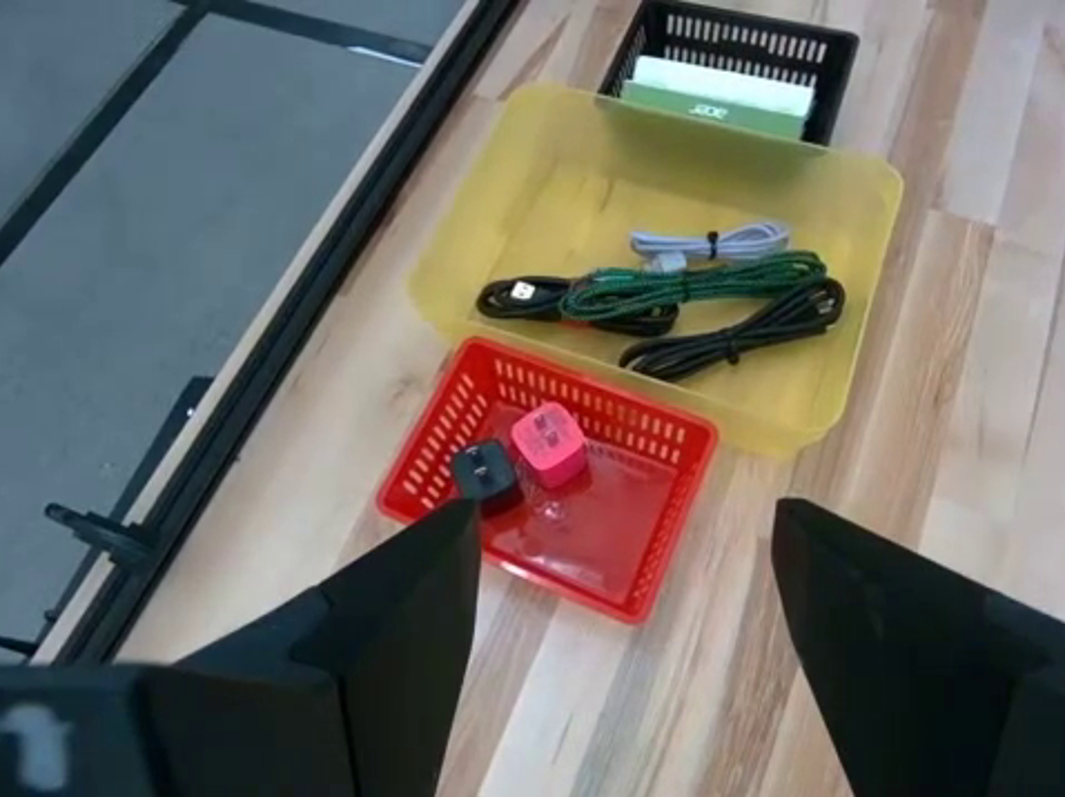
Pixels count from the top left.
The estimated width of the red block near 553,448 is 3.5 cm.
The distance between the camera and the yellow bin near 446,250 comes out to 45.5 cm.
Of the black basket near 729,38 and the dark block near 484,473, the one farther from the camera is the black basket.
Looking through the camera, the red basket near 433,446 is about 40.9 cm away.
